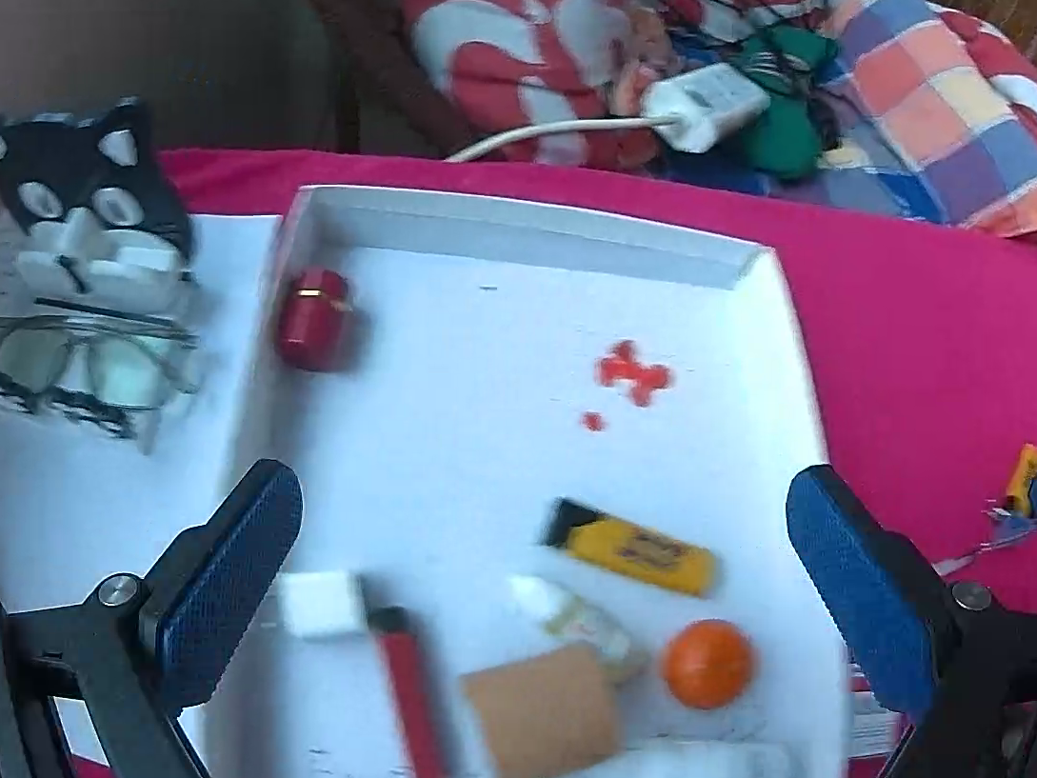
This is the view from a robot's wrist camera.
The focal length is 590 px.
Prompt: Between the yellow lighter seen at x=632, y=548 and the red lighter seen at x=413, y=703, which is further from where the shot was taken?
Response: the yellow lighter

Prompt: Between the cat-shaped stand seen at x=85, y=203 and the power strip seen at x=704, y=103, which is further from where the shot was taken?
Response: the power strip

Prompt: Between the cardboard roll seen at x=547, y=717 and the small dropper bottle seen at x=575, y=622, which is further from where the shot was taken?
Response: the small dropper bottle

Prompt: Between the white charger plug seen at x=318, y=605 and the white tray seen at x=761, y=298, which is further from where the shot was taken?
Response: the white tray

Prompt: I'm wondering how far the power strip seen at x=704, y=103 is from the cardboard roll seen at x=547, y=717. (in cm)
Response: 37.8 cm

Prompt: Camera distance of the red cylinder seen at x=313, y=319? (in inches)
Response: 9.9 in

